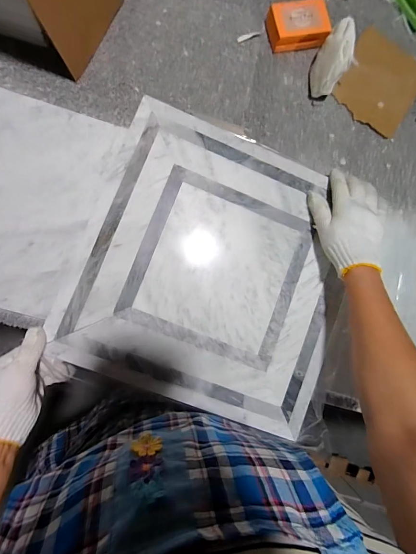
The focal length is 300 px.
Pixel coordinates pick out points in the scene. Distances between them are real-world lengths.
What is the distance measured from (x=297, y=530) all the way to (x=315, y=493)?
0.035 meters

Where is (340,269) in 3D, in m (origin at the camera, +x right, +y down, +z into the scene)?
(0.182, -0.010, 0.416)

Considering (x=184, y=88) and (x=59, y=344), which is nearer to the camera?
(x=59, y=344)

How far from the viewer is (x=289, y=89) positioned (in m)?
0.505

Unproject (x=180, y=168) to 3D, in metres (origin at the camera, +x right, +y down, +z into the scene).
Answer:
(-0.041, -0.161, 0.445)

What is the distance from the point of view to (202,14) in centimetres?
49.2

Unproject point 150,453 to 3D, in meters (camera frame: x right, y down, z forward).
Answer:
(-0.045, 0.137, 0.235)

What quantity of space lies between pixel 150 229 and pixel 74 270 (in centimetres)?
12.1

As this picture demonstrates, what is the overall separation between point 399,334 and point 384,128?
1.229ft

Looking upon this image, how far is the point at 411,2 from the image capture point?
1.712ft

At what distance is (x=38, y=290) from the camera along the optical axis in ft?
1.385

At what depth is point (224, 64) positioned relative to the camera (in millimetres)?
493

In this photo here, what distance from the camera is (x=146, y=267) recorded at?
435mm

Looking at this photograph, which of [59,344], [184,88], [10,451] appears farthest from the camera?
[184,88]

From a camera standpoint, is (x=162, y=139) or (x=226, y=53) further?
(x=226, y=53)

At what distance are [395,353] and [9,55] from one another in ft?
2.210

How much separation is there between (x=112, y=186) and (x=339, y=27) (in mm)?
424

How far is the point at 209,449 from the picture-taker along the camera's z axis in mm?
250

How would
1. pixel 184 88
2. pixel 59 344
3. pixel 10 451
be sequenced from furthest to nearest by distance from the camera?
pixel 184 88
pixel 59 344
pixel 10 451

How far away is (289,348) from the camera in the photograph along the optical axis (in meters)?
0.460

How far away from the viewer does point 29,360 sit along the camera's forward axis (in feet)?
1.261

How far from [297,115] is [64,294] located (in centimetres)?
46.9
